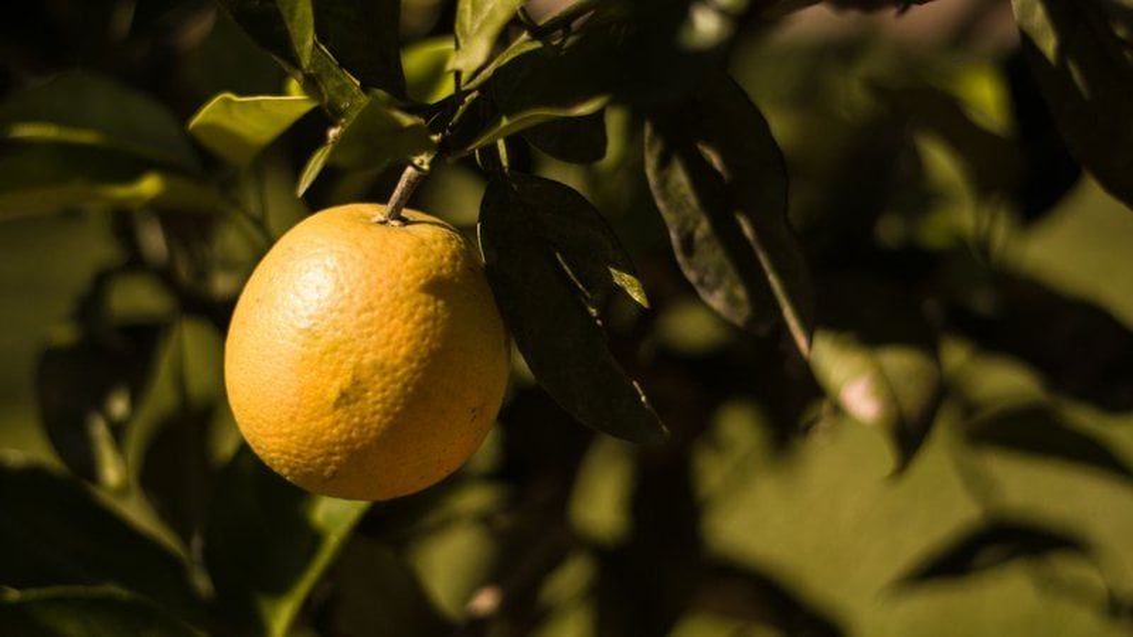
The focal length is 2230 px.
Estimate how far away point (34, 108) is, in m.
0.723
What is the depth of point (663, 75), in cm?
49.3
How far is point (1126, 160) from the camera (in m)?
0.615
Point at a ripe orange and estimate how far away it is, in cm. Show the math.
Location: (366, 354)
Opposite edges: (329, 493), (408, 210)
Size in pixels = √((408 − 329)² + (493 − 210)²) = 294 px
Real size ≈ 7.6 cm
Distance = focal length × real size / size in pixels = 2230 × 7.6 / 294 = 57.6 cm
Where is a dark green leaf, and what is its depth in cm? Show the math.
Location: (728, 207)
Opposite edges: (689, 99), (805, 354)
Size in pixels = √((805 − 689)² + (354 − 99)²) = 280 px
Real size ≈ 7.5 cm
Distance = focal length × real size / size in pixels = 2230 × 7.5 / 280 = 59.7 cm
